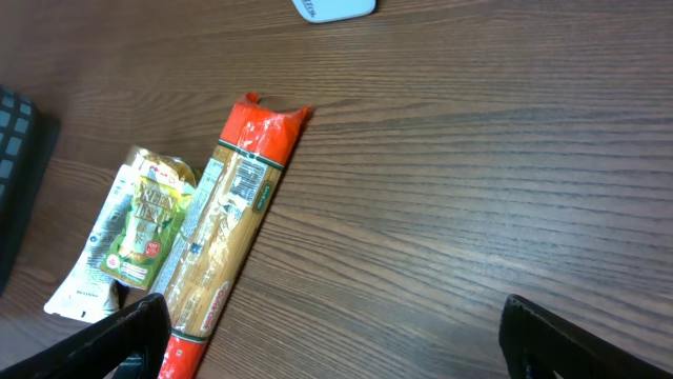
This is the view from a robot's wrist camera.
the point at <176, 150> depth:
43.2 cm
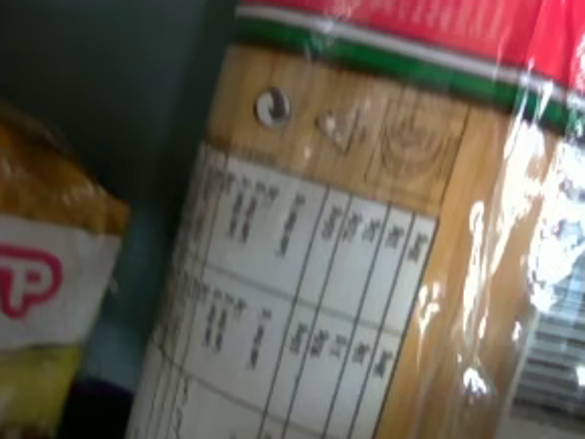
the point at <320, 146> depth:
8.8 cm
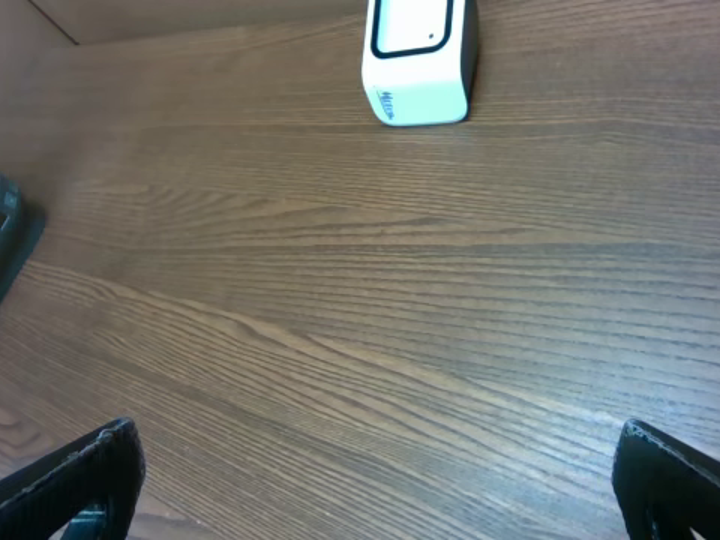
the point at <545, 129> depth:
39.3 cm
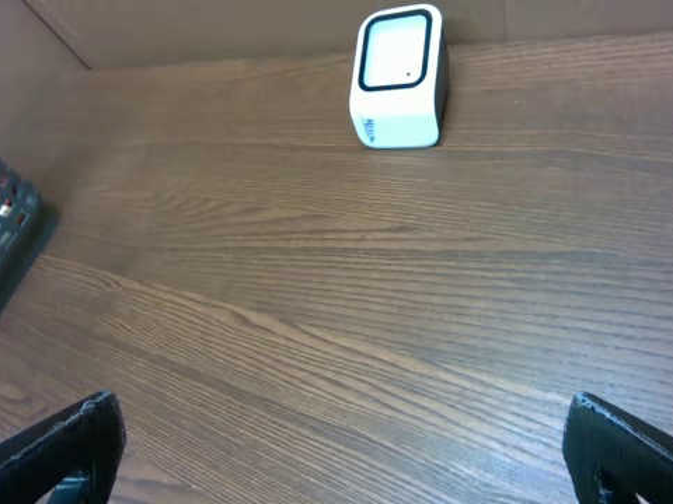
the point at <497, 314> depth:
36.7 cm
